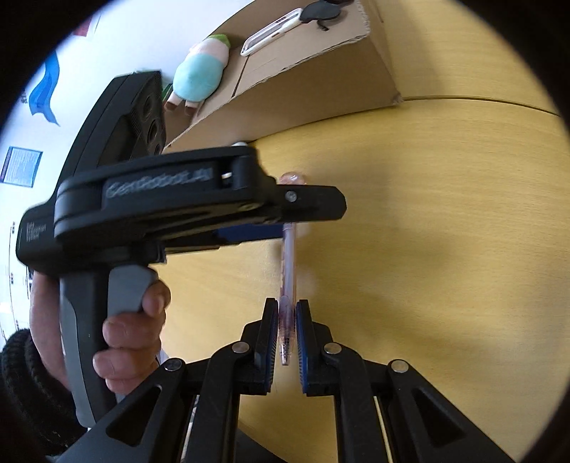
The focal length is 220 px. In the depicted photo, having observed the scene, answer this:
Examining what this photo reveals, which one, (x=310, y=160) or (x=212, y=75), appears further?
(x=212, y=75)

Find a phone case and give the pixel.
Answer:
[270, 32]

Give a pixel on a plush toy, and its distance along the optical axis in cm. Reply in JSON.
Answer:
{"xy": [200, 74], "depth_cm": 30.6}

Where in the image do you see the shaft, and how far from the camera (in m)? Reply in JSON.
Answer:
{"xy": [288, 270], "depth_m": 0.133}

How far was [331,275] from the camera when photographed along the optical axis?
17.0cm

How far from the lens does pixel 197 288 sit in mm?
296

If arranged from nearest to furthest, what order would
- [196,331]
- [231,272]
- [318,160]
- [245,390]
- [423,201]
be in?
[245,390] < [423,201] < [318,160] < [231,272] < [196,331]

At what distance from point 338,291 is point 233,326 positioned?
0.135m

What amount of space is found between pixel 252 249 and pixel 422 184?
0.172 m

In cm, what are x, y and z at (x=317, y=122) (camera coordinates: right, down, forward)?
(3.3, -12.6, 19.7)

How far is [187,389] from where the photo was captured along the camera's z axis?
0.203 ft

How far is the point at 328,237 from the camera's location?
176mm

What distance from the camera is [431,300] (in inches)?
4.68

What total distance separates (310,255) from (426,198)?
104mm

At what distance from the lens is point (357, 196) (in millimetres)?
163

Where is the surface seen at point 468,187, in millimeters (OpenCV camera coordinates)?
(125, -39, 106)

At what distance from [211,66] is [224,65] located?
0.042 metres

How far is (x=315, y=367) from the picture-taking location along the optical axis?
0.071 metres

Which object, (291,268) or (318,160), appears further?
(318,160)

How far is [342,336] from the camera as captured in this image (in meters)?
0.156
